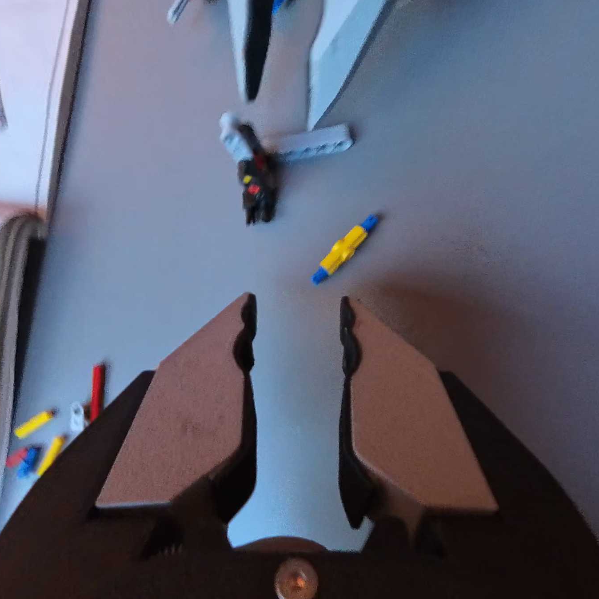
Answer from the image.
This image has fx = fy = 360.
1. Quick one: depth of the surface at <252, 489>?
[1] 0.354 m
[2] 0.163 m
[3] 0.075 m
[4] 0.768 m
[3] 0.075 m
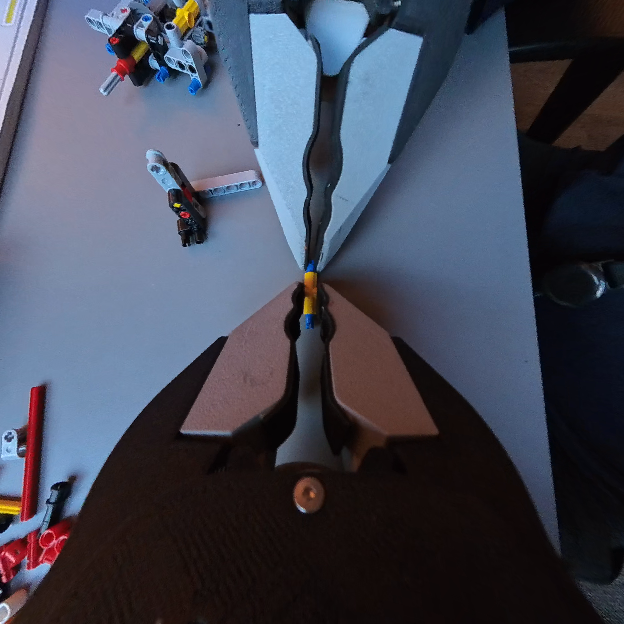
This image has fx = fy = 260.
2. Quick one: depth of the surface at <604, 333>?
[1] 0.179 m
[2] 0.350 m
[1] 0.179 m
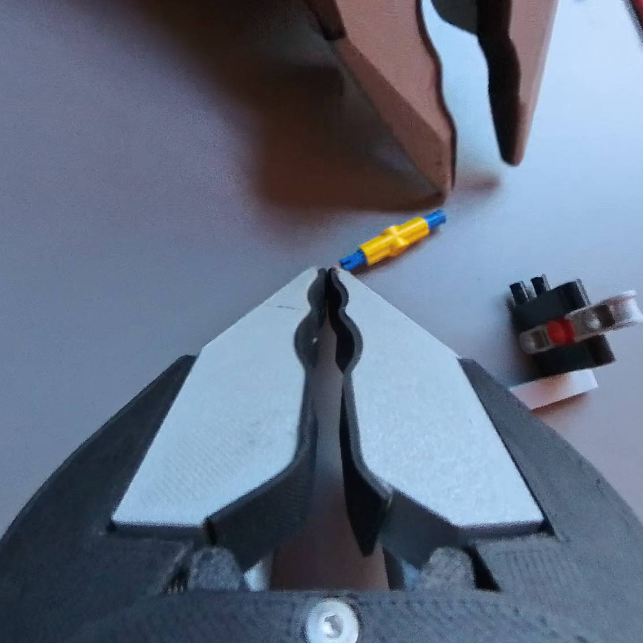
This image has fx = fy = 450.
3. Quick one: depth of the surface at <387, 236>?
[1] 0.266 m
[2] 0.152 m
[2] 0.152 m
